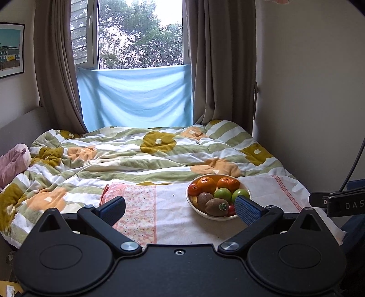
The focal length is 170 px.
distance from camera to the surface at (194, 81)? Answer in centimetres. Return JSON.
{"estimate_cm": 137.9}
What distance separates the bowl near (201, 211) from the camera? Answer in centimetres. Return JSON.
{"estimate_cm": 46.1}
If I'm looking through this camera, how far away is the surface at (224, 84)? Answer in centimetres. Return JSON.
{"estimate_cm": 133.6}
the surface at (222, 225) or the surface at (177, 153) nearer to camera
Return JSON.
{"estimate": "surface at (222, 225)"}
